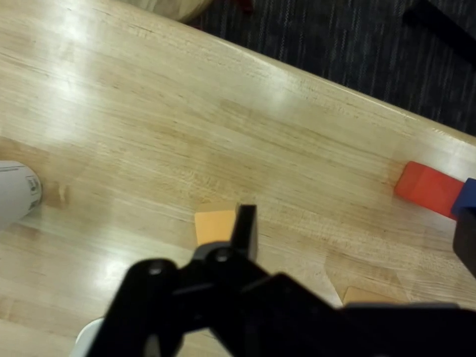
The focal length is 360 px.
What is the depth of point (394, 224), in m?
0.393
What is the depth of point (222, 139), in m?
0.366
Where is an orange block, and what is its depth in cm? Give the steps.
Position in the image: (425, 186)
Edge pixels: (424, 206), (439, 171)
Size in pixels = √((439 - 424)² + (206 - 171)²) = 38 px
Real size ≈ 3.6 cm
Distance = focal length × real size / size in pixels = 360 × 3.6 / 38 = 34.1 cm
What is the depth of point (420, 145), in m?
0.376
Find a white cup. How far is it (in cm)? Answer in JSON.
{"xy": [6, 184], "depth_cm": 31.2}
